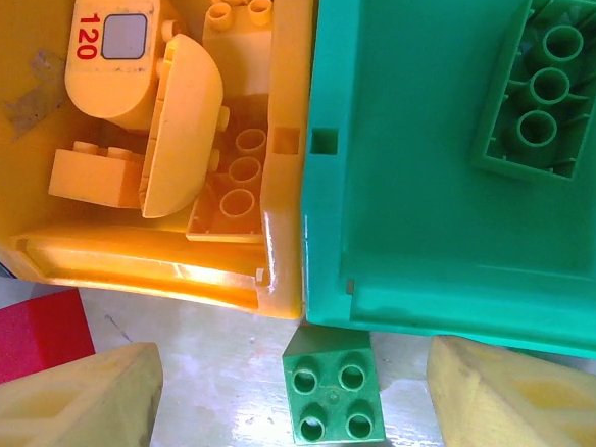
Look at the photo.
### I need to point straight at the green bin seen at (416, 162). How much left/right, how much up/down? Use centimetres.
5.3 to the right; 1.7 up

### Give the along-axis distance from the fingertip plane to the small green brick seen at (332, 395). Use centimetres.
2.6

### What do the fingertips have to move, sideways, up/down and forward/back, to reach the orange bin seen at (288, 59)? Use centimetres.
0.1 to the left; 6.3 up; 3.9 forward

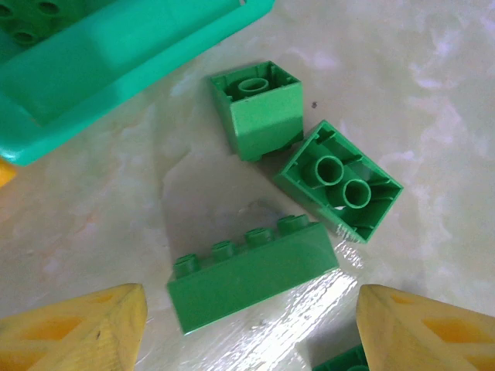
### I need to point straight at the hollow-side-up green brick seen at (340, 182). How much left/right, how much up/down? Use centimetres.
4.0 to the right; 0.7 up

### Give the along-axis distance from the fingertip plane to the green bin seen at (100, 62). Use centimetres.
4.2

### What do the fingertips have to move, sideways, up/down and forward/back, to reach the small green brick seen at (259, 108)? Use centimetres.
0.3 to the right; 4.0 up; 5.4 forward

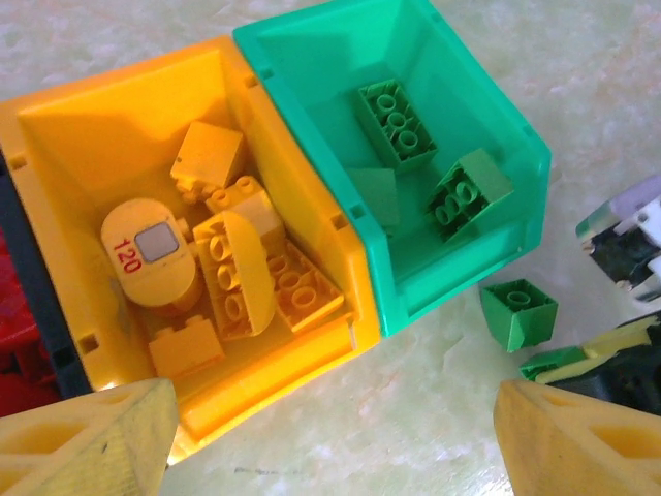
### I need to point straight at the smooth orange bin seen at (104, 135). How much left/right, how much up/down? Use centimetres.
12.7 to the left; 1.8 up

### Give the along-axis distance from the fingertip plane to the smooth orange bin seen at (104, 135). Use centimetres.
15.1

